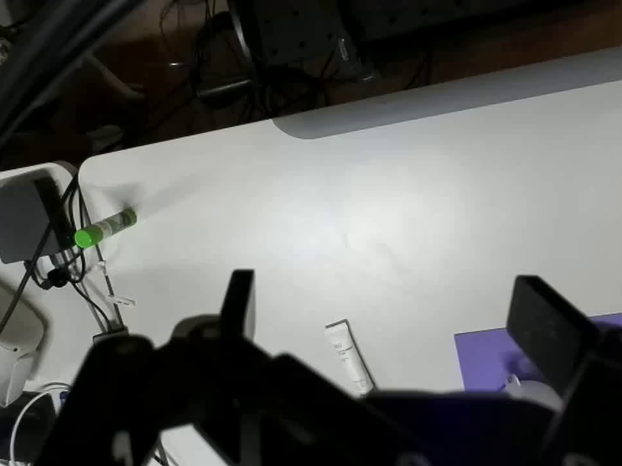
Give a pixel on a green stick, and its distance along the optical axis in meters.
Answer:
(105, 228), 0.617 meters

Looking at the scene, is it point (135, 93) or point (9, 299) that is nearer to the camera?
point (9, 299)

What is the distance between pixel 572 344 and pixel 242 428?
3.55 inches

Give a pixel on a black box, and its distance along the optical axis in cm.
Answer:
(23,220), 66.6 cm

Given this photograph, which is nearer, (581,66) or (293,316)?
(581,66)

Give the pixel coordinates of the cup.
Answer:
(532, 392)

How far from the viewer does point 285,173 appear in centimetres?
61.8

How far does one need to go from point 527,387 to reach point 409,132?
0.354m

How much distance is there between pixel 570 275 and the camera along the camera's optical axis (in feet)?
1.923

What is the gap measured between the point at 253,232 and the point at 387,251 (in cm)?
18.2

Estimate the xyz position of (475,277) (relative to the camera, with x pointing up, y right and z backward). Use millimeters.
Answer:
(-57, 208, -610)

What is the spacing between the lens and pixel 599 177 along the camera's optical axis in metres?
0.549

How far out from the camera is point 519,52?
1.289 m

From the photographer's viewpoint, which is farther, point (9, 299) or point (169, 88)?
point (169, 88)

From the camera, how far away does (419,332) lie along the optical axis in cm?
64.8

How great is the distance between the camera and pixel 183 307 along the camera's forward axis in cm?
71.1

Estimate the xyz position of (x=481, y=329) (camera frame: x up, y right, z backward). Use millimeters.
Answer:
(-126, 222, -630)

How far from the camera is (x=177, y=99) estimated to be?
1530 millimetres

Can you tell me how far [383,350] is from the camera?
667 millimetres

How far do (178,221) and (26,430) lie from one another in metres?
0.511
